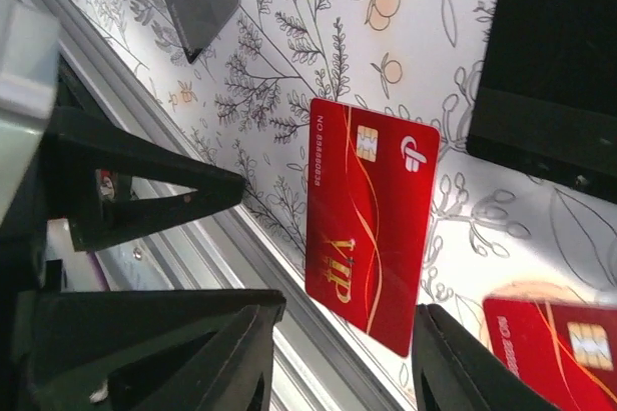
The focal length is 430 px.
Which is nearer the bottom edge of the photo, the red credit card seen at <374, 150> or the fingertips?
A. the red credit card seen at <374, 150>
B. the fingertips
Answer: B. the fingertips
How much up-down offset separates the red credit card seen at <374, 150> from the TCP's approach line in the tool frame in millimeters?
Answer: Up: 18mm.
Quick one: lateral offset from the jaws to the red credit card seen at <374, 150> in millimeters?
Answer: Right: 8mm.
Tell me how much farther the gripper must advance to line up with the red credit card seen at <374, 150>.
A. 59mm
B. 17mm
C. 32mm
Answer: A. 59mm
